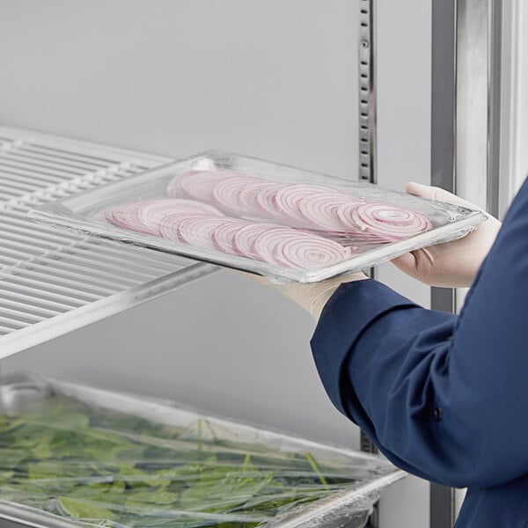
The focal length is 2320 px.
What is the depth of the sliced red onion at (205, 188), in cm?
252.3
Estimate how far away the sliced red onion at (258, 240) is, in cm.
235.1
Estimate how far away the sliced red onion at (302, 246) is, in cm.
231.3
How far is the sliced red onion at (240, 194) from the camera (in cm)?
248.7
